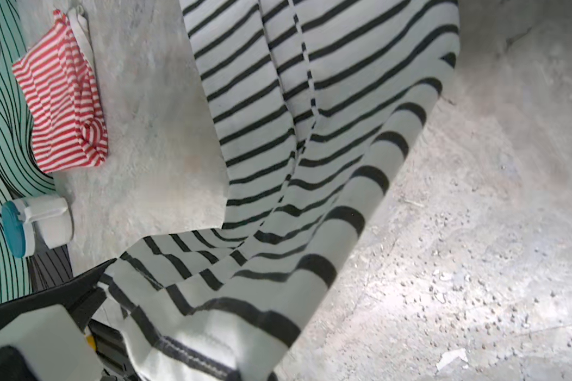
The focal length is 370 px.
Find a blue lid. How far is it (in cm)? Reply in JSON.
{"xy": [9, 214], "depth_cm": 56.4}
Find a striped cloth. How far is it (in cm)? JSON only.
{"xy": [53, 71], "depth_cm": 49.1}
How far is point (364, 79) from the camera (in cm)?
21.6
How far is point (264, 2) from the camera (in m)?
0.26
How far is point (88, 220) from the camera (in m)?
0.56
